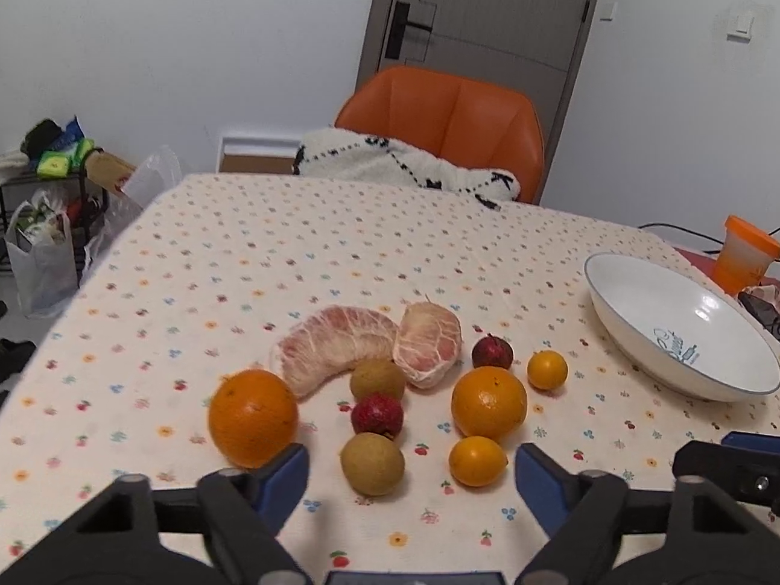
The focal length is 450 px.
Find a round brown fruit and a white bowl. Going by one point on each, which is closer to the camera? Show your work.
Round brown fruit: pixel (373, 463), depth ≈ 18.1 cm
White bowl: pixel (675, 327), depth ≈ 38.2 cm
Comparison: 18.1 < 38.2
Closer: round brown fruit
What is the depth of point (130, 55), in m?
1.173
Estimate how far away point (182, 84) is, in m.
1.318
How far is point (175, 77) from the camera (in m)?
1.292
